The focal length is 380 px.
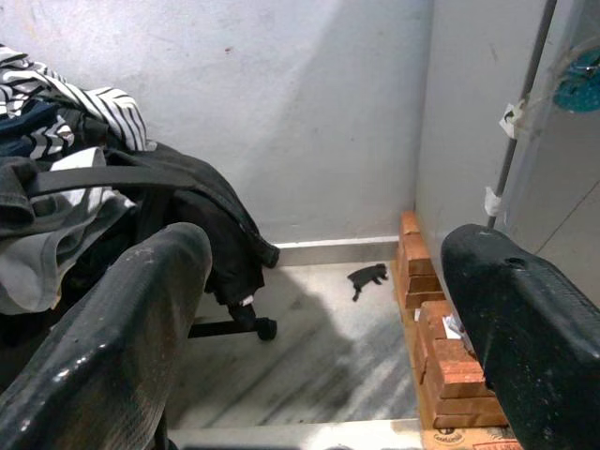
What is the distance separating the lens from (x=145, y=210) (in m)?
0.54

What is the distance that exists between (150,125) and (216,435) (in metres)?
0.72

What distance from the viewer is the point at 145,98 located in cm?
88.4

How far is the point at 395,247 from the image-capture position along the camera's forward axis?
1105 millimetres

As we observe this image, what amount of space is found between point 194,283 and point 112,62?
3.029 ft

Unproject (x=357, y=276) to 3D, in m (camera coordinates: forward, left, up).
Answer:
(1.110, -0.160, -0.150)

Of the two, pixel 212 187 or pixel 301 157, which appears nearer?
pixel 212 187

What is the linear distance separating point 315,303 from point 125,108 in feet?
2.16

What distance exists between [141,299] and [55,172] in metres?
0.48

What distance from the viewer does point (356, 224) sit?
1.08 meters

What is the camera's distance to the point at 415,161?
950mm

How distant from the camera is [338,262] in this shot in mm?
1148

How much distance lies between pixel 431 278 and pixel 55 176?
0.79m

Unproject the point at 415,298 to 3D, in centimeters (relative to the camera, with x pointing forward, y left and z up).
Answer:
(96.5, -28.6, -18.7)

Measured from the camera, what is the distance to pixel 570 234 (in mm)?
499

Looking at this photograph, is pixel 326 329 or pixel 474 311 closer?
pixel 474 311

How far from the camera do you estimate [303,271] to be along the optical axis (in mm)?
1141

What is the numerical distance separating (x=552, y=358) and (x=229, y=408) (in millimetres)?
910

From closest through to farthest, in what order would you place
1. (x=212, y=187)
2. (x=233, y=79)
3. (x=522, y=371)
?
1. (x=522, y=371)
2. (x=212, y=187)
3. (x=233, y=79)

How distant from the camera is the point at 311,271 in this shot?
1.14 m

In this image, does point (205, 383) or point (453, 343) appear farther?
point (205, 383)

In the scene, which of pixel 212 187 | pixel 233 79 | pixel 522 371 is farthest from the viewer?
pixel 233 79

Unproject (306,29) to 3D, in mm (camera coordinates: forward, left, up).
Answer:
(790, -7, 405)
